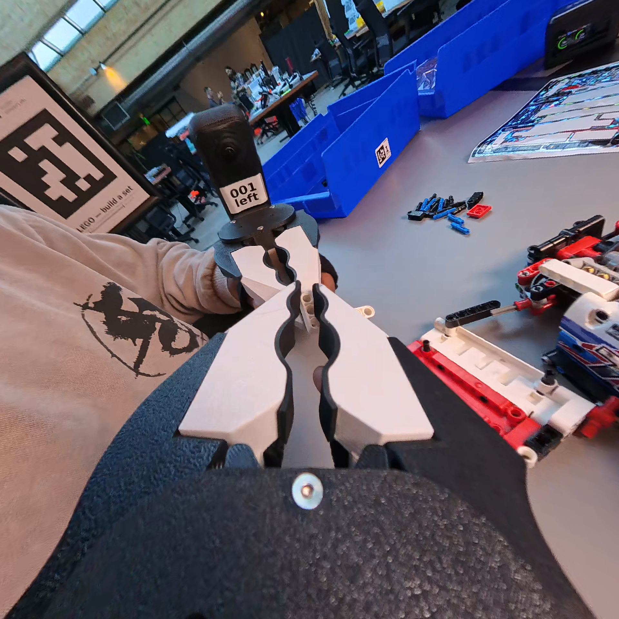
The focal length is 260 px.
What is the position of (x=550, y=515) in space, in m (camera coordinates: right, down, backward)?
(0.114, 0.097, -0.123)

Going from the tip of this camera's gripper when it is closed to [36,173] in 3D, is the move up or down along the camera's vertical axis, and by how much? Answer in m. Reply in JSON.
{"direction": "up", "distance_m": 0.269}

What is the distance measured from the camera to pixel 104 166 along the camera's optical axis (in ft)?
1.955

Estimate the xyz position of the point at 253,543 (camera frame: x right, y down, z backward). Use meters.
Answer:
(-0.009, 0.039, -0.043)

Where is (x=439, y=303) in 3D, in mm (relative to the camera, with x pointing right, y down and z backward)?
(115, -5, -230)

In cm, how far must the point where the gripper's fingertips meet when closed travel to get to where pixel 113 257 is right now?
33.4

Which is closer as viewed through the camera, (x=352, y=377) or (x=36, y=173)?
(x=352, y=377)

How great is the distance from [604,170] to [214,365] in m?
0.361

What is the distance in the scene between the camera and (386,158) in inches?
17.67

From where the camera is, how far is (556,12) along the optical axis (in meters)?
0.374

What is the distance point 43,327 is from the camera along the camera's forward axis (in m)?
0.215

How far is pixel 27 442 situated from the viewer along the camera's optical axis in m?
0.163

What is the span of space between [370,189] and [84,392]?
1.497 ft

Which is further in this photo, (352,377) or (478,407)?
(478,407)

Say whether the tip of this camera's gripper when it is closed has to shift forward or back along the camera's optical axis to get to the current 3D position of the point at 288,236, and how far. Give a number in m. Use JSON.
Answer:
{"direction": "forward", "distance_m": 0.059}

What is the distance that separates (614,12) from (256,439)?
0.644 metres

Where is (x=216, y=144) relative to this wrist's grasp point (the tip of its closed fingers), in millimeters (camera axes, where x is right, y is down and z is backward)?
(-71, -111, -44)

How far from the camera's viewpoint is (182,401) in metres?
0.071

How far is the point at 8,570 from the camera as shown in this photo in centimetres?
13.2

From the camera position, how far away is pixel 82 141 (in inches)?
22.11

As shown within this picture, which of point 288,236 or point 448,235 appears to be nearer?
point 288,236

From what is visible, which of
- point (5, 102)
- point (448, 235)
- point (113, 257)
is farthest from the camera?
point (5, 102)

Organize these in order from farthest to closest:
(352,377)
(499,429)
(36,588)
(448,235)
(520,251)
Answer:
(448,235)
(520,251)
(499,429)
(352,377)
(36,588)

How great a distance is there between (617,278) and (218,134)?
265 millimetres

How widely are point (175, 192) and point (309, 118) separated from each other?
249.6 cm

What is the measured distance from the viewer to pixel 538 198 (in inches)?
9.87

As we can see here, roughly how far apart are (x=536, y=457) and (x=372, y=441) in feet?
0.405
